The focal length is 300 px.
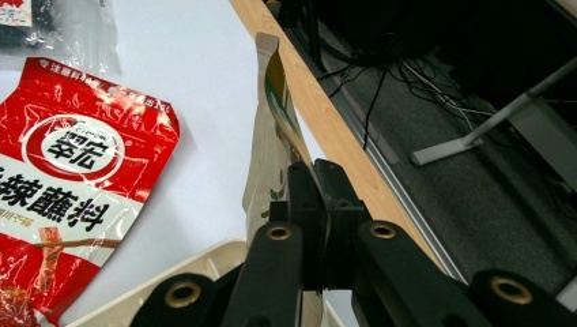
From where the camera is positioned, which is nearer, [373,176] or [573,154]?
[373,176]

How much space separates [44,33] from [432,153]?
145.9 cm

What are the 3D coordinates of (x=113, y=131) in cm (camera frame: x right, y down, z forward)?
(-16.5, -3.0, 27.9)

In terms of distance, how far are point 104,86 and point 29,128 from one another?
0.073 m

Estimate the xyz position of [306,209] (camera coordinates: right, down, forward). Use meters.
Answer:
(0.005, 0.012, 0.079)

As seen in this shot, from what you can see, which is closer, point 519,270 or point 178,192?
point 178,192

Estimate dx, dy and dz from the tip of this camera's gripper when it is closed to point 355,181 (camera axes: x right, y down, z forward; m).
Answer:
(0.078, 0.017, 0.268)

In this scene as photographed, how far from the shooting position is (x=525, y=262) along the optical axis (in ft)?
4.242

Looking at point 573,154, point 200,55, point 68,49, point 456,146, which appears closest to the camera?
point 68,49

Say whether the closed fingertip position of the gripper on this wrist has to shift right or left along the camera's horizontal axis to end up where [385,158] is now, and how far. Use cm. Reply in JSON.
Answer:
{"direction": "right", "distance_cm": 44.0}

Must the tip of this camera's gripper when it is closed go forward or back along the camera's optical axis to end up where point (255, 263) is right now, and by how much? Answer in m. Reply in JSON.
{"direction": "back", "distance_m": 0.052}

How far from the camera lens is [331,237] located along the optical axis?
0.078 m

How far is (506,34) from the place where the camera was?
5.062ft

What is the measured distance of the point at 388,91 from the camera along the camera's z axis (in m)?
1.621

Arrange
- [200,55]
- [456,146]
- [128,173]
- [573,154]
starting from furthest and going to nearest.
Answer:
[456,146] > [573,154] > [200,55] > [128,173]

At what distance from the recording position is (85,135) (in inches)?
10.73

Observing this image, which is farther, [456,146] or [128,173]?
[456,146]

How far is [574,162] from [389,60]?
3.116ft

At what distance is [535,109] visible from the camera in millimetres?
1258

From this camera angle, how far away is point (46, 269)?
0.695ft

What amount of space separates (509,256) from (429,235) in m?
0.411

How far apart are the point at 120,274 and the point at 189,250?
56mm

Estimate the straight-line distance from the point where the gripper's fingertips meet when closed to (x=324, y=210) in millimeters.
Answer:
34

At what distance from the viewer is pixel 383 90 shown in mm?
1609

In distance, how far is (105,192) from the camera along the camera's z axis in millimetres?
258

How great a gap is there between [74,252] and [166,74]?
22.0cm

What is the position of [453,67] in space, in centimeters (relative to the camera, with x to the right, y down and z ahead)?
(107.1, -62.1, 190.0)
